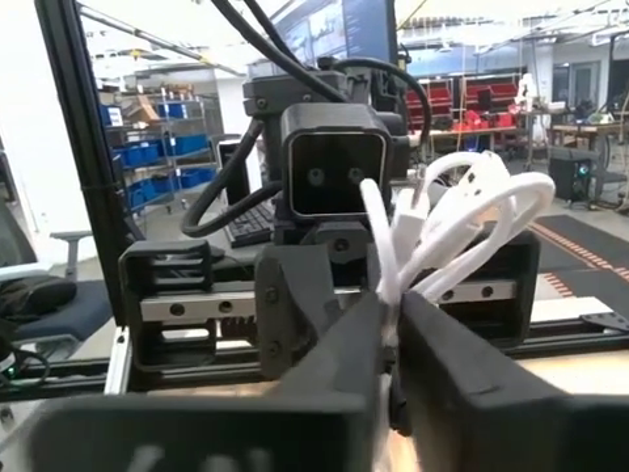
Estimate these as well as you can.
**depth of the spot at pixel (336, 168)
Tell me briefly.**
The spot at pixel (336, 168) sits about 18.9 centimetres away.

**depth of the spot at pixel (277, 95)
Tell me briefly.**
The spot at pixel (277, 95) sits about 22.6 centimetres away.

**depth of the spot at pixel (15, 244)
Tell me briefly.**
The spot at pixel (15, 244) sits about 192.1 centimetres away.

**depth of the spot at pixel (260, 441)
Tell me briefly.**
The spot at pixel (260, 441) sits about 3.4 centimetres away.

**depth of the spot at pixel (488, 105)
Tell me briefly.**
The spot at pixel (488, 105) sits about 503.2 centimetres away.

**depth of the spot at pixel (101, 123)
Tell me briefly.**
The spot at pixel (101, 123) sits about 54.4 centimetres away.

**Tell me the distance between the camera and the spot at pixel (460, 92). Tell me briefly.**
497.4 centimetres, roughly.

